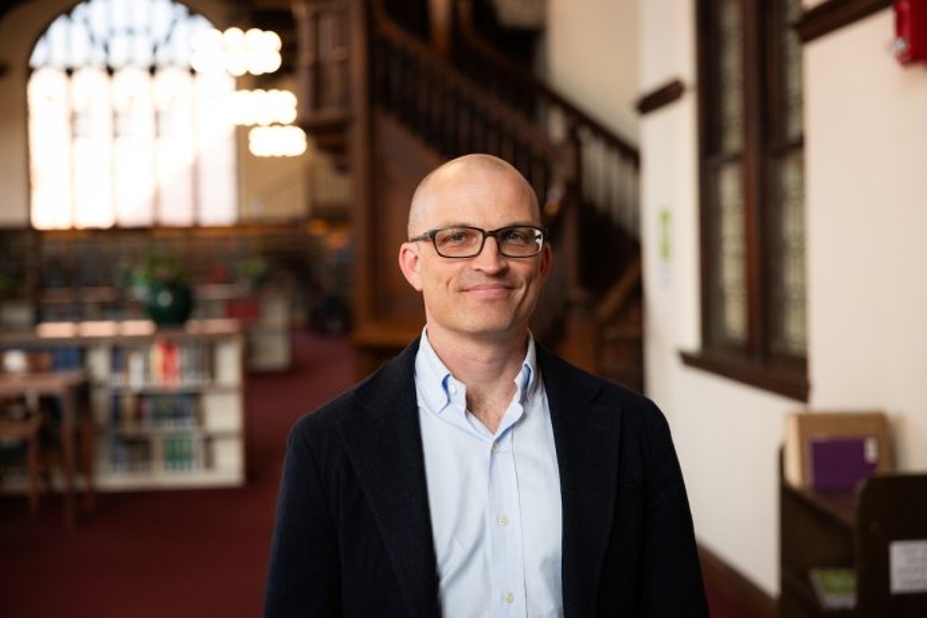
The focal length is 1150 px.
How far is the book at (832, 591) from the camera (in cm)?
345.3
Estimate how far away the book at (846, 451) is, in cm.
349.2
